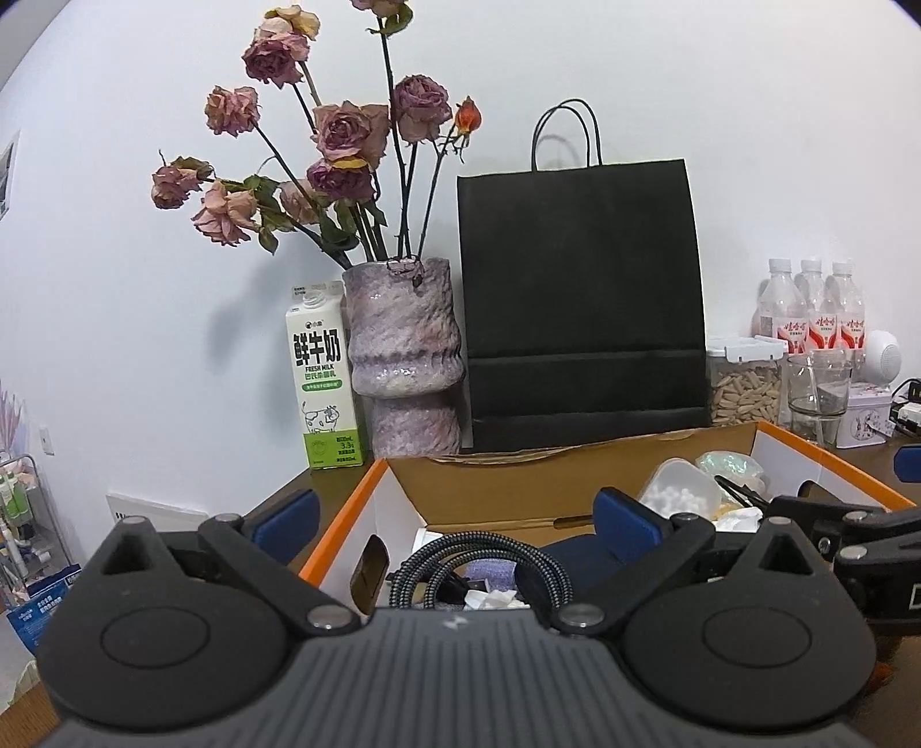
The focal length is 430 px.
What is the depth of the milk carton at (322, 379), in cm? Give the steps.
Actual size ~ 23.1 cm
Endpoints: (312, 286), (333, 467)
Apparent size = sqrt((333 - 312)**2 + (467 - 286)**2) = 182 px
Depth = focal length * actual size / apparent size = 430 * 23.1 / 182 = 54.6 cm
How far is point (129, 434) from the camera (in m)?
0.753
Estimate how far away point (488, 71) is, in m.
0.477
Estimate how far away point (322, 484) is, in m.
0.479
